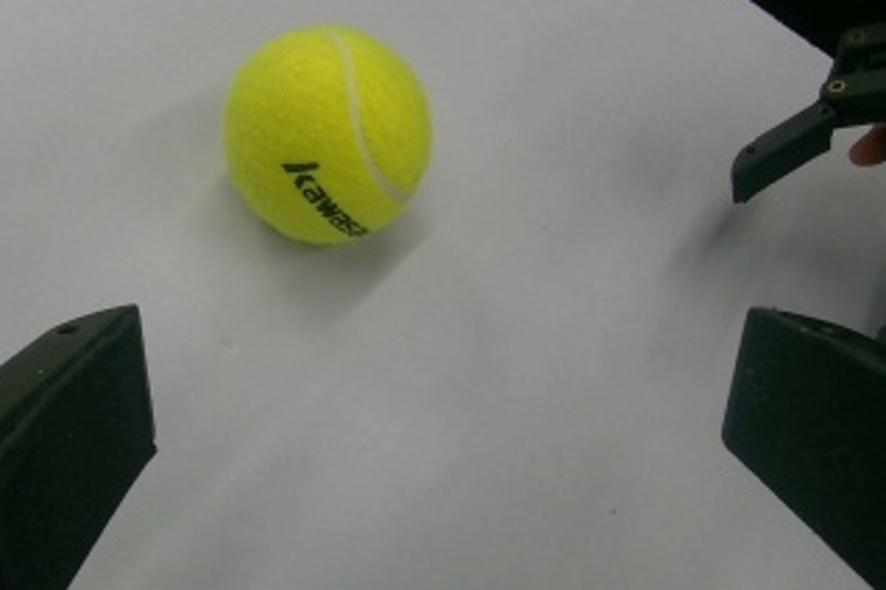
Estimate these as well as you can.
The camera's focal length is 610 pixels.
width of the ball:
61 millimetres
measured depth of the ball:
164 millimetres
